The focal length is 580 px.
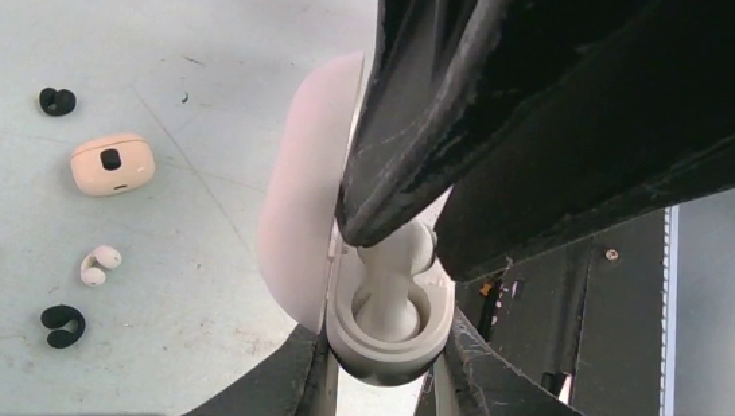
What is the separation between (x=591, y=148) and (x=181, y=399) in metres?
0.329

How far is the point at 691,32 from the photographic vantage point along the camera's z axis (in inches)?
2.39

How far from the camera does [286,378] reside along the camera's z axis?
94 millimetres

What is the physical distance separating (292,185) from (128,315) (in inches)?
12.19

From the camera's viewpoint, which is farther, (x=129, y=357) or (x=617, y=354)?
(x=617, y=354)

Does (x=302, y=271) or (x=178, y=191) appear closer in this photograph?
(x=302, y=271)

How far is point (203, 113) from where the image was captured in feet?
1.579

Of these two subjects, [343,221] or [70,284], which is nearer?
[343,221]

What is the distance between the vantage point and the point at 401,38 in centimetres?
8.6

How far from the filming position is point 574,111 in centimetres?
7.4

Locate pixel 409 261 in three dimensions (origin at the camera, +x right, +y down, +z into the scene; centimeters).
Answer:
(0.8, 1.0, 10.9)

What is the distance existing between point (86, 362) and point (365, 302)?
0.306 meters

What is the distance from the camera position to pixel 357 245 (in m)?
0.092

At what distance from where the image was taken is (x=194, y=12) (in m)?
0.556

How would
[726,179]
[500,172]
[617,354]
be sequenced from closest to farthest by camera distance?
1. [726,179]
2. [500,172]
3. [617,354]

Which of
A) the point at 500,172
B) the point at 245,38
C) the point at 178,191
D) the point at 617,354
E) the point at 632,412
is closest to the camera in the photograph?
the point at 500,172

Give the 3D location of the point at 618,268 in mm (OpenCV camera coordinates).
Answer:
(188, 45, 421)

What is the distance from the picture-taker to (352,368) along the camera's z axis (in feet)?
0.352

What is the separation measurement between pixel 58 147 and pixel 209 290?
171 millimetres

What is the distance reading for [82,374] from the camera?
34.7 centimetres

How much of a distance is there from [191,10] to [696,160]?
564 millimetres

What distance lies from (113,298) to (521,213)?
1.168 ft

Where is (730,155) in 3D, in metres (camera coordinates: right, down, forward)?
(0.038, -0.006, 0.059)
